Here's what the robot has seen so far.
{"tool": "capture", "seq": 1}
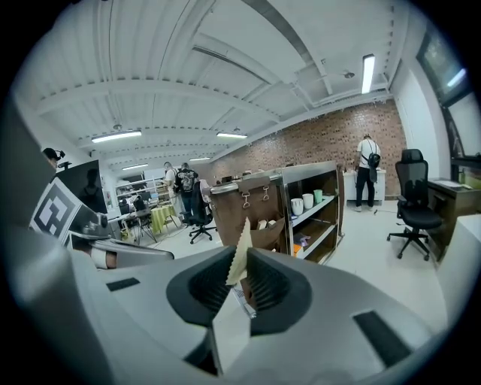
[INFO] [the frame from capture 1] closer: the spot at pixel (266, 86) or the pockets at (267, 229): the pockets at (267, 229)
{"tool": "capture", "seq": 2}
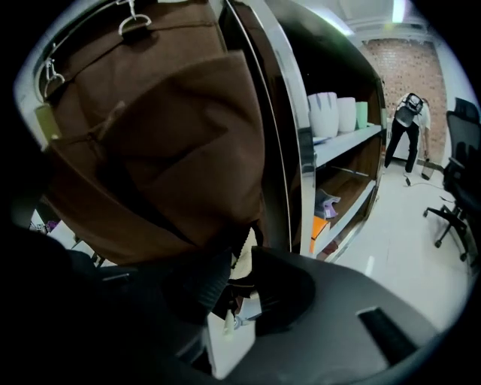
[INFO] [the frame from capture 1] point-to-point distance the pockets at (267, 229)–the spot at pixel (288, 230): 16 cm
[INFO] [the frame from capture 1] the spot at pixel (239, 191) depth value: 41 cm
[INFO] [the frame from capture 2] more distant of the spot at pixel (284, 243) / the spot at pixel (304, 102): the spot at pixel (284, 243)
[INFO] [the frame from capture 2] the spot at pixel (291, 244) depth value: 17 cm
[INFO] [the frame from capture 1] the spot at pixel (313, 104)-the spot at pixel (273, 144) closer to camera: the spot at pixel (313, 104)
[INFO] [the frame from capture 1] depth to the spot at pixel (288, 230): 54 cm
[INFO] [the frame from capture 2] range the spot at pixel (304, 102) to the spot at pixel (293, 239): 18 cm
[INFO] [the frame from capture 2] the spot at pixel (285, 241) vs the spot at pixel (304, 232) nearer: the spot at pixel (304, 232)
